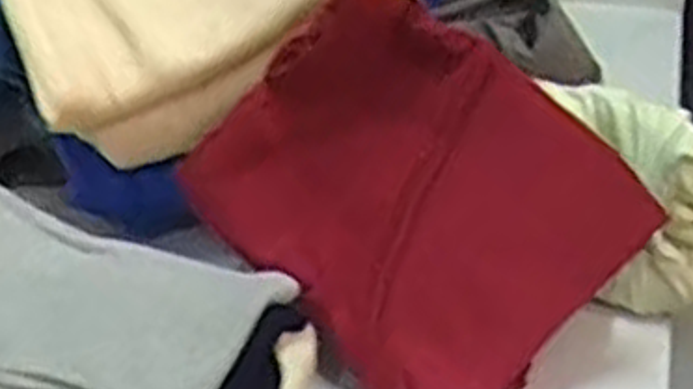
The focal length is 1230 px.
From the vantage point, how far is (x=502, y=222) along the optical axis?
0.623 metres

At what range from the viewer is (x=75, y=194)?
2.462ft

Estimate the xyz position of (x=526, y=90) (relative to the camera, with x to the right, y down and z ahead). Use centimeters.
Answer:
(9.1, -5.3, 62.3)

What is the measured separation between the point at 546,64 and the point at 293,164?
216mm

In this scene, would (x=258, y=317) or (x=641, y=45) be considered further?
(x=641, y=45)

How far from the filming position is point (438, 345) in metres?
0.613

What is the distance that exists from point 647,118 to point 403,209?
0.164 m

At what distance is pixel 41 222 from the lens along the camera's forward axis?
0.639m

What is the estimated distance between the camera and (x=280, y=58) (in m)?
0.648

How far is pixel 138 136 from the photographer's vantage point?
0.698 m

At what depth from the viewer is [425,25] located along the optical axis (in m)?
0.622

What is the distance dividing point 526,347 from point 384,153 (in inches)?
4.80

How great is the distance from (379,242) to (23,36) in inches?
9.14

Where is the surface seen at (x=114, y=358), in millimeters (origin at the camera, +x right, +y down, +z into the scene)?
(-102, 72, 541)

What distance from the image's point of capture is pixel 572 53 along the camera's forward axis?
0.744 m

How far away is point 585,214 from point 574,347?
120 millimetres

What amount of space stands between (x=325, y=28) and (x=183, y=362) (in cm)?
19.0

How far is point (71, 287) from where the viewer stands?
58.6cm

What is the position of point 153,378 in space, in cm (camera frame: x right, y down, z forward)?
(-8.3, 8.0, 53.0)

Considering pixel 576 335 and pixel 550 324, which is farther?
pixel 576 335

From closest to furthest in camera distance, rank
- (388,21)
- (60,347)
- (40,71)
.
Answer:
(60,347) < (388,21) < (40,71)

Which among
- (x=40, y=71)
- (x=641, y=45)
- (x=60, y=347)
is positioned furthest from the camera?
(x=641, y=45)
